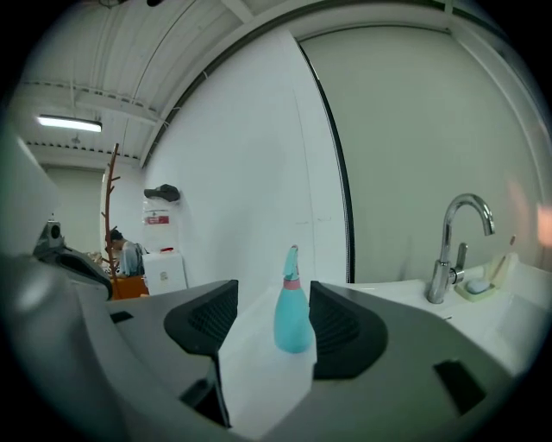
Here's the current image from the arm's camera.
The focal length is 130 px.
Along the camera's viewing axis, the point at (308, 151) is 402mm out.
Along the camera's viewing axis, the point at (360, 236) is 441mm out.
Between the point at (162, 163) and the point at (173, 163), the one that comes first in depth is the point at (173, 163).
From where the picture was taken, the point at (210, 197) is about 659mm away.
